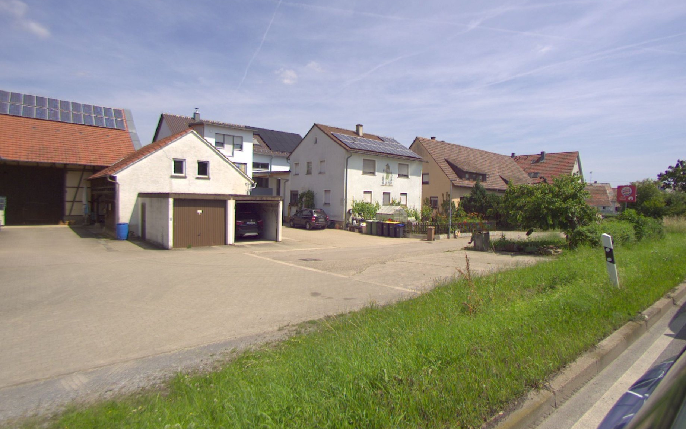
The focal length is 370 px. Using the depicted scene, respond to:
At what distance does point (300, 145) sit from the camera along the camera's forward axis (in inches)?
1433

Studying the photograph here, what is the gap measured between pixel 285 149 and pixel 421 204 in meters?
16.4

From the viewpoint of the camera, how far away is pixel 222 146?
120 ft

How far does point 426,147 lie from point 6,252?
39.1 m

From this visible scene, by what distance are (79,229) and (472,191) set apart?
115 feet

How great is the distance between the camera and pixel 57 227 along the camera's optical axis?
26797 mm

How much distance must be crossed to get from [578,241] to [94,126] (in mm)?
36897

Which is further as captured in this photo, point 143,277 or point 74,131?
point 74,131

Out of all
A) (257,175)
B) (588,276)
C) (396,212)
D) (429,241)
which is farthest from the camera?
(257,175)

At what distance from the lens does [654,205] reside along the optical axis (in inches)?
1451

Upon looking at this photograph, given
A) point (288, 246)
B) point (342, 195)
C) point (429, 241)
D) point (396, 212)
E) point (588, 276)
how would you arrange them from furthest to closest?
point (342, 195) > point (396, 212) > point (429, 241) > point (288, 246) > point (588, 276)

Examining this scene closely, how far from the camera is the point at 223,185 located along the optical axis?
2451cm

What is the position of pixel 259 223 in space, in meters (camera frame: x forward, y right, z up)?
(20.94, -4.72, -0.48)

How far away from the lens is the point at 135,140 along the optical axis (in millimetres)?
32955

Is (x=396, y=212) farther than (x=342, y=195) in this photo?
No

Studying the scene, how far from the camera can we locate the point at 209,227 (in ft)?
59.5

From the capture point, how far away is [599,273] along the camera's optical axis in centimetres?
805

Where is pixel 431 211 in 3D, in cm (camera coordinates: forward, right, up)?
(3792, 909, 30)

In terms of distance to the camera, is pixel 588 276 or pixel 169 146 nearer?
pixel 588 276

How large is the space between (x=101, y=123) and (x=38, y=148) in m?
6.58

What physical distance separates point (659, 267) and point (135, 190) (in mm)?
23016

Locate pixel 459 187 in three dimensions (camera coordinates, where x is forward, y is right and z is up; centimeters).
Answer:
(4294, 1359, 297)

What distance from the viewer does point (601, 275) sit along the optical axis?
7161 millimetres
